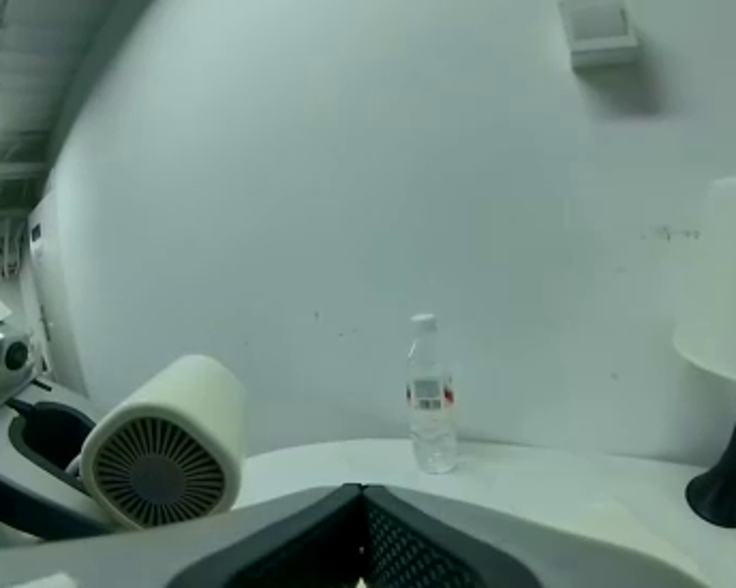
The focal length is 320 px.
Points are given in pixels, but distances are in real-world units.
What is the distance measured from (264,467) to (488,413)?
376 millimetres

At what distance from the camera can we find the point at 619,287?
35.3 cm

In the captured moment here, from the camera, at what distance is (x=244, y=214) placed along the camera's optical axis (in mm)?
686

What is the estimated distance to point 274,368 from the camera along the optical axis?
708mm

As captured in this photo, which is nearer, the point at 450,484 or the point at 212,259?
the point at 450,484

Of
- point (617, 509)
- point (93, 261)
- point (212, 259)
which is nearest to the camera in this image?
point (617, 509)

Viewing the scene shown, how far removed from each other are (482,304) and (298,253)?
0.357 metres

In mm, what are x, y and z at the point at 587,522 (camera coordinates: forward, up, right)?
(269, -253, 250)

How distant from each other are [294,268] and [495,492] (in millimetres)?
519

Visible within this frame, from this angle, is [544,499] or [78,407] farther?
[544,499]

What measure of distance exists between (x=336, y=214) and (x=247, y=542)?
1.777ft

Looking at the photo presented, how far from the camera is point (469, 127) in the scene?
42.6 cm

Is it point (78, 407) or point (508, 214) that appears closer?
point (78, 407)

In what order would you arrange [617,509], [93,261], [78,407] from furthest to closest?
1. [93,261]
2. [617,509]
3. [78,407]

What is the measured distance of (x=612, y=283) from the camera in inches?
14.04

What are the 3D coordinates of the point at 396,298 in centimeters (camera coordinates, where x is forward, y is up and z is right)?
(52.6, -0.7, 4.7)

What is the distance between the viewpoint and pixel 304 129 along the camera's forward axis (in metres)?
0.573

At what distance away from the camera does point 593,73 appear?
0.327 metres

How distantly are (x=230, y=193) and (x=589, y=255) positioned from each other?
2.333 feet

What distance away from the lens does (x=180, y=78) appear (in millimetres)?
768

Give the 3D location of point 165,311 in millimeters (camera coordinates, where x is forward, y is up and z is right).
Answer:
(952, -45, -656)

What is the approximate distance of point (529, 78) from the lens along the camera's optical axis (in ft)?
1.218

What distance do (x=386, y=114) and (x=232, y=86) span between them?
1.408ft
